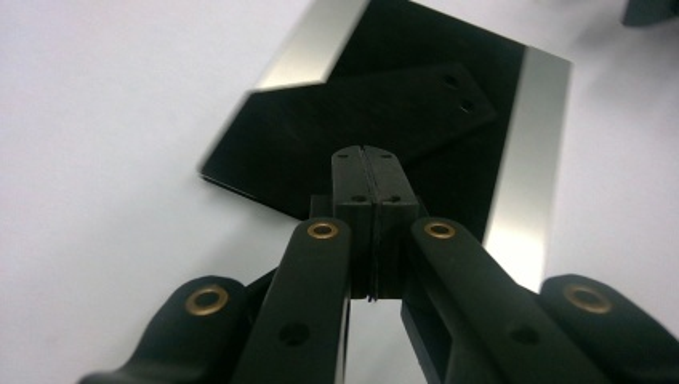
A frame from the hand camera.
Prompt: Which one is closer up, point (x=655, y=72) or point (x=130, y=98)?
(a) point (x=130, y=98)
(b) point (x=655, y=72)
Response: (a)

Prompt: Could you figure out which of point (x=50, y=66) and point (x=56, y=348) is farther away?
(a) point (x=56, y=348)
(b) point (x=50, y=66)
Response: (b)

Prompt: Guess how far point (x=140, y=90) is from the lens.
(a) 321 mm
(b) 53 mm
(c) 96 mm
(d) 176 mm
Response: (d)

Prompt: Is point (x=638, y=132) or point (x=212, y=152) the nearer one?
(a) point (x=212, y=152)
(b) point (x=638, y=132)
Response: (a)

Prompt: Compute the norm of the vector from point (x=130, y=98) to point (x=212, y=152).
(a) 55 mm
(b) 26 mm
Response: (a)

